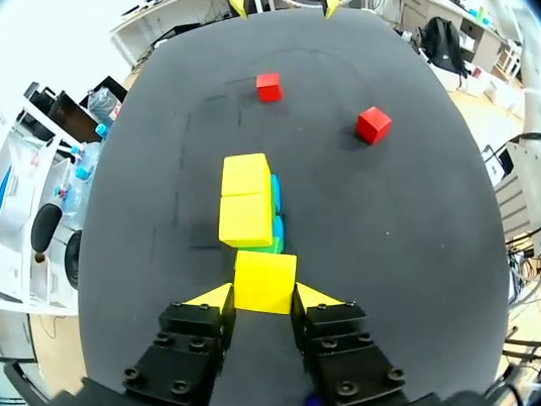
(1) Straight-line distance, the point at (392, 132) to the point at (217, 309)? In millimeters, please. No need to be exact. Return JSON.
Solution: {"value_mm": 282}
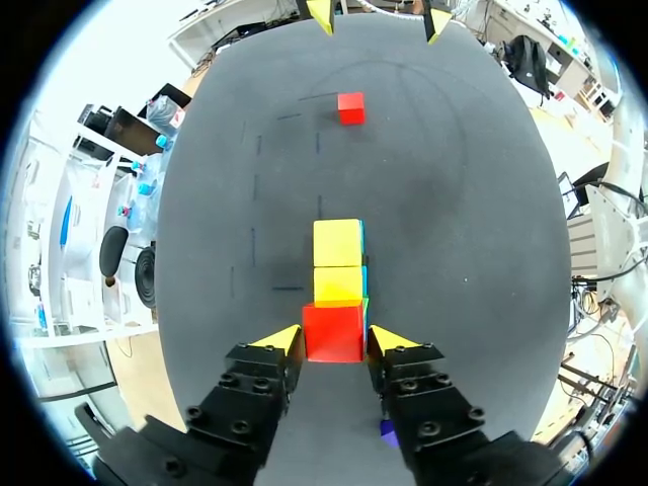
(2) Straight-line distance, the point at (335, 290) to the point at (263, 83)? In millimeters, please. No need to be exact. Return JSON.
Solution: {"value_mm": 372}
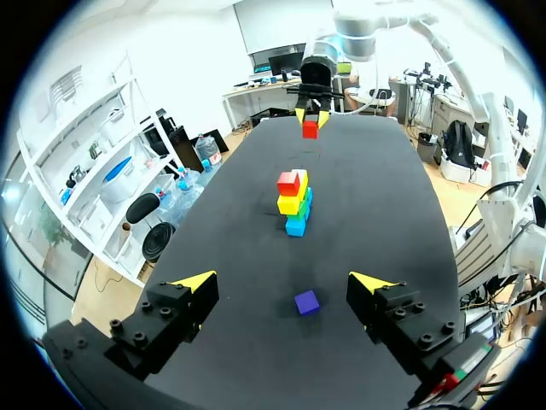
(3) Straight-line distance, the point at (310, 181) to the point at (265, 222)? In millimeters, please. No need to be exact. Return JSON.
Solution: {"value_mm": 163}
